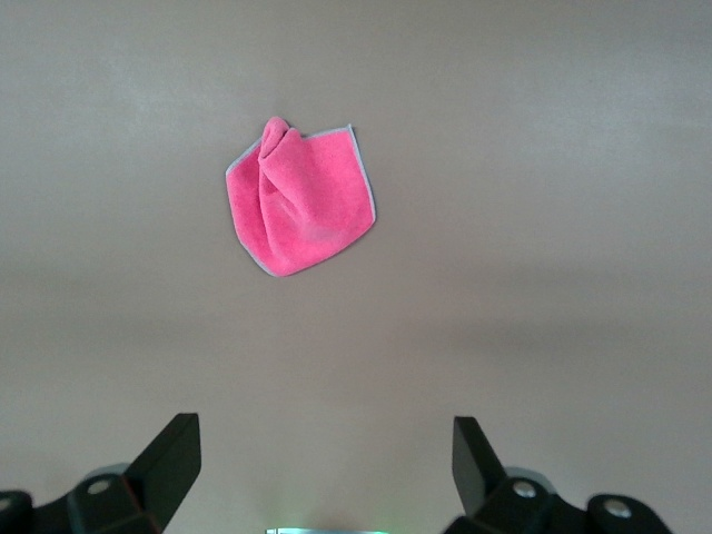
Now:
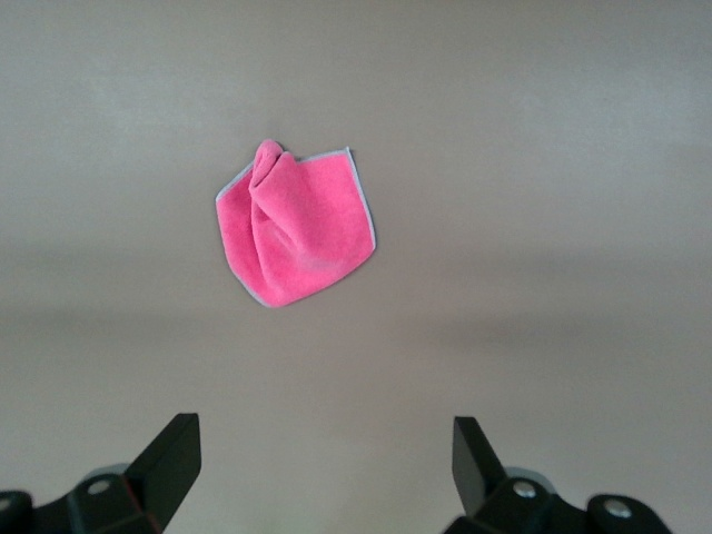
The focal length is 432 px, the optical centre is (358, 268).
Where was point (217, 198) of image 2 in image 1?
[227, 172]
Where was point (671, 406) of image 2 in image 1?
[653, 374]
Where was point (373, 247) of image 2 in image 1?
[373, 219]
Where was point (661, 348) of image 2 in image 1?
[644, 318]
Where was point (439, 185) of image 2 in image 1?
[436, 161]
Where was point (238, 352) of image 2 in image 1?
[245, 320]
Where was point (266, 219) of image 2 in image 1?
[273, 191]
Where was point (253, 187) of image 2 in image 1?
[261, 158]
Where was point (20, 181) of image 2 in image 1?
[41, 156]
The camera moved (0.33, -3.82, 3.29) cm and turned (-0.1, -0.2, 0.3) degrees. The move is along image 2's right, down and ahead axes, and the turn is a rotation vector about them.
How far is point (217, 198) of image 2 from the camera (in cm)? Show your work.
Same point in image 1: (227, 172)
Lens distortion: small
Without the rotation = (227, 172) rotated by (0.1, 0.2, -0.3) degrees = (228, 172)
Shift in y = 172 - 198 = -26 px
Pixels from centre = 172 - 268 = -96 px
Depth = (focal length · move down - pixels from centre · move ahead) / shift = (432 · (-3.82) - (-96) · 3.29) / (-26) = (-1650.24 - (-315.84)) / (-26) = -1334.4 / (-26) = 51.3 cm
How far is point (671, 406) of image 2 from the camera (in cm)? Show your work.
Same point in image 1: (653, 374)
Lens distortion: small
Without the rotation = (653, 374) rotated by (0.1, 0.2, -0.3) degrees = (656, 372)
Shift in y = 372 - 406 = -34 px
Pixels from centre = 372 - 268 = 104 px
Depth = (focal length · move down - pixels from centre · move ahead) / shift = (432 · (-3.82) - 104 · 3.29) / (-34) = (-1650.24 - 342.16) / (-34) = -1992.4 / (-34) = 58.6 cm
